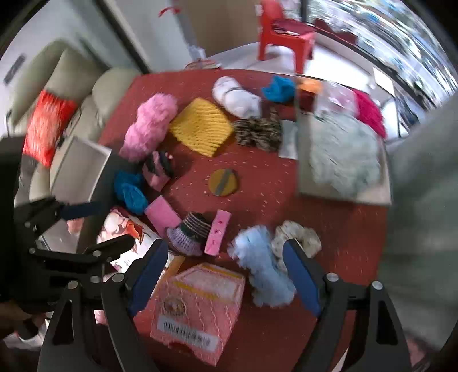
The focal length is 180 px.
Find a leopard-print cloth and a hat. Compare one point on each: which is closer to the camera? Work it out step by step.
Leopard-print cloth: pixel (263, 133), depth: about 28.6 cm
Hat: pixel (186, 238), depth: about 24.2 cm
Depths: 24.2 < 28.6
Closer: hat
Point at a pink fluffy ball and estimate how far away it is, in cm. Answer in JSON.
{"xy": [156, 112], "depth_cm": 28.9}
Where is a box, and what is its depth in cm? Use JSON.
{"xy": [194, 308], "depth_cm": 12.7}
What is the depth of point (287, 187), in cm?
28.2
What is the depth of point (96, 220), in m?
0.258
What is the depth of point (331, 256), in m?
0.242
